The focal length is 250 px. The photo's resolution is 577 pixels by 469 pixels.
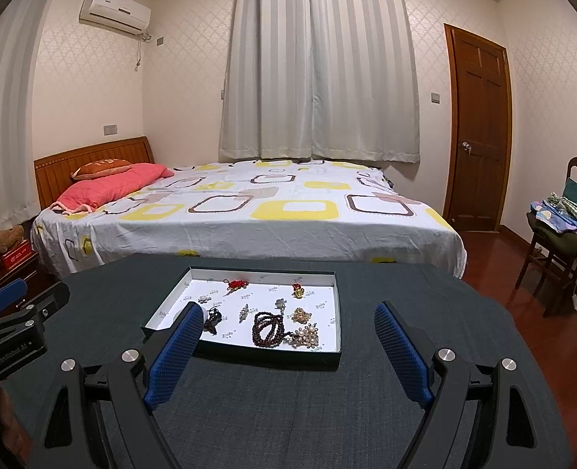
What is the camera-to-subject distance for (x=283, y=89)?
1.721m

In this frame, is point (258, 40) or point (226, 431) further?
point (258, 40)

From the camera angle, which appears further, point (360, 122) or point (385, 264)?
point (360, 122)

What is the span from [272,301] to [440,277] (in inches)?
16.20

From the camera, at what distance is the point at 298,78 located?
5.442ft

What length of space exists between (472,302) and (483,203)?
2174 mm

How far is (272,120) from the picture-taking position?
182.2 cm

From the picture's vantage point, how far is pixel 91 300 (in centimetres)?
44.6

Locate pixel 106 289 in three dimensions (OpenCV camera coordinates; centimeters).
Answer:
(-47.8, 14.1, 49.9)

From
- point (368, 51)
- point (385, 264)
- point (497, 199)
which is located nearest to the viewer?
point (385, 264)

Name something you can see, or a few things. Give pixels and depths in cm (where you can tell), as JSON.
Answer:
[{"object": "dark cloth table", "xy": [289, 412], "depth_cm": 25.0}, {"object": "red knot charm", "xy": [235, 284], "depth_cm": 49.7}, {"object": "wooden door", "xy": [479, 127], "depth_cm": 157.4}, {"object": "pearl cluster brooch", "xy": [306, 335], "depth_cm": 36.5}, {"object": "dark bead bracelet", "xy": [267, 329]}, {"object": "shallow dark-rimmed tray", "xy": [334, 313]}]

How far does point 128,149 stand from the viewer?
1814 mm

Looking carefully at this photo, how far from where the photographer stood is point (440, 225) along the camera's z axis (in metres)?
0.636

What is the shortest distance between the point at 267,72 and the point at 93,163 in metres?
1.462

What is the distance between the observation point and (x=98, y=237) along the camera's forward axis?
0.779 meters

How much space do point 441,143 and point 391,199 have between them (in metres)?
1.443

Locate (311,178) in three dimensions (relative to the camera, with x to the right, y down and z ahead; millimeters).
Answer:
(122, -296, 1276)

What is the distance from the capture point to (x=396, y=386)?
0.270 metres
